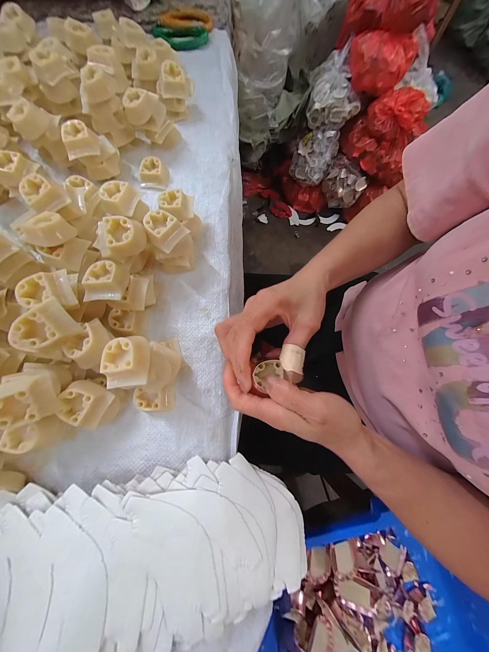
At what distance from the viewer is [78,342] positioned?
0.697ft

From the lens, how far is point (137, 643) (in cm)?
18.0

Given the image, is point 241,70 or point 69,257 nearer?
point 69,257

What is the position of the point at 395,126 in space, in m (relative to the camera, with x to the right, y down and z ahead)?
(0.575, -0.760, 0.816)

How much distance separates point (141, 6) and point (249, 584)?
2.949 feet

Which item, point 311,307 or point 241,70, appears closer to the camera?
point 311,307

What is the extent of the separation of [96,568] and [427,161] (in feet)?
1.598

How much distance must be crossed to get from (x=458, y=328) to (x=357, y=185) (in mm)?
1075

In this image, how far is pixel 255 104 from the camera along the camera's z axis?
0.824 m

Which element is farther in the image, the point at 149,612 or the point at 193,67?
the point at 193,67

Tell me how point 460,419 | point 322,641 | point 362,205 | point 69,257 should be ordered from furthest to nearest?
point 362,205 → point 322,641 → point 69,257 → point 460,419

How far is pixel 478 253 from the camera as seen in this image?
16.2 centimetres

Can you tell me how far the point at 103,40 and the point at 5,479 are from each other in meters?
0.631

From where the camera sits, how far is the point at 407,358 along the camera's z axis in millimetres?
221

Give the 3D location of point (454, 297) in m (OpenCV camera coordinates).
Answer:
(0.169, -0.023, 0.173)

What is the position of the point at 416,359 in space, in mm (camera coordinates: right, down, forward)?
(171, 33, 215)

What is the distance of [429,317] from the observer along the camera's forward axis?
0.190 metres

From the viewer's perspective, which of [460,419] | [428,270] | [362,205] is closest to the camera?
[460,419]

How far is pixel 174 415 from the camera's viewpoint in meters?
0.241

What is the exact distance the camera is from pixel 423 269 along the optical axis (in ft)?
0.672

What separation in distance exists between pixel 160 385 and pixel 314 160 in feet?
3.863

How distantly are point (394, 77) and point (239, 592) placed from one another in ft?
4.664

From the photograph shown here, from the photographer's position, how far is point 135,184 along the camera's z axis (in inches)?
12.49
